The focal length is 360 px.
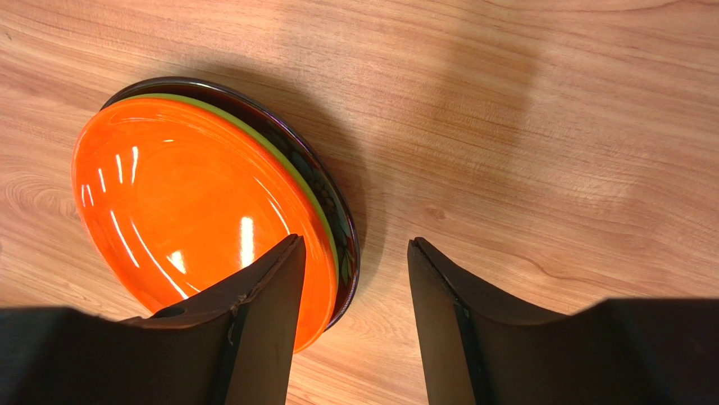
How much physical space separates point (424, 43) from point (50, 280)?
1.174ft

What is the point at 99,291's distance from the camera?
29.1 centimetres

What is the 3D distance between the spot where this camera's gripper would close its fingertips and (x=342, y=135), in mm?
49

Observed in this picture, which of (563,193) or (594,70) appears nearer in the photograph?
(594,70)

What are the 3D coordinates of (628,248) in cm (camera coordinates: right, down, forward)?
(11.4, 2.0, 14.9)

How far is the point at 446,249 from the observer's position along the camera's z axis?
175mm

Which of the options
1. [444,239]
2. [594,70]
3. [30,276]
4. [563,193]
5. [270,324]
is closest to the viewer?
[270,324]

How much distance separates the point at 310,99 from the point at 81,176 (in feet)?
0.41

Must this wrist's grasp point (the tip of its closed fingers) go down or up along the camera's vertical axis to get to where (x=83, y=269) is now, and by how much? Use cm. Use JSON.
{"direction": "down", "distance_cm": 3.6}

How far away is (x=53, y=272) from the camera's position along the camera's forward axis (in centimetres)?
29.9

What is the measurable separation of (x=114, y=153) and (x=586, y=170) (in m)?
0.21

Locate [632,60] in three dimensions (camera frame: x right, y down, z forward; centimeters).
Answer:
(9.3, -4.7, 12.0)

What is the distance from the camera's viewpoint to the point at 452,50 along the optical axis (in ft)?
0.44

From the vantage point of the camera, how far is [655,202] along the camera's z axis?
13.8 cm

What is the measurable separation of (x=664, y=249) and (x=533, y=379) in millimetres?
140

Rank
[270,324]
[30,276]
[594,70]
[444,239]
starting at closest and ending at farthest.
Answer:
1. [270,324]
2. [594,70]
3. [444,239]
4. [30,276]

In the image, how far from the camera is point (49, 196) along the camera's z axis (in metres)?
0.25

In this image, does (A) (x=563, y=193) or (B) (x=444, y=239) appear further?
(B) (x=444, y=239)

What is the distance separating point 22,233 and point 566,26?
38.2 cm

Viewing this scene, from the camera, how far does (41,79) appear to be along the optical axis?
7.92 inches

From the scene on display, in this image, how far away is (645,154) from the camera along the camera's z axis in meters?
0.13

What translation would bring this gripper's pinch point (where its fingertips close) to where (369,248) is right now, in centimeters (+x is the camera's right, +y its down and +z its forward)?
(0.8, 0.8, 4.0)

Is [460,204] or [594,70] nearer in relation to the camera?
[594,70]

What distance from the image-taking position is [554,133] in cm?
13.7

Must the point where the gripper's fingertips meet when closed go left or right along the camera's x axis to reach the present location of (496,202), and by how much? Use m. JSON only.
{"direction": "right", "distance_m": 0.062}

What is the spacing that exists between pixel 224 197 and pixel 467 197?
116 mm

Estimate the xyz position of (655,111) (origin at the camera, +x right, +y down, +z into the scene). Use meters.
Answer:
(0.104, -0.031, 0.124)
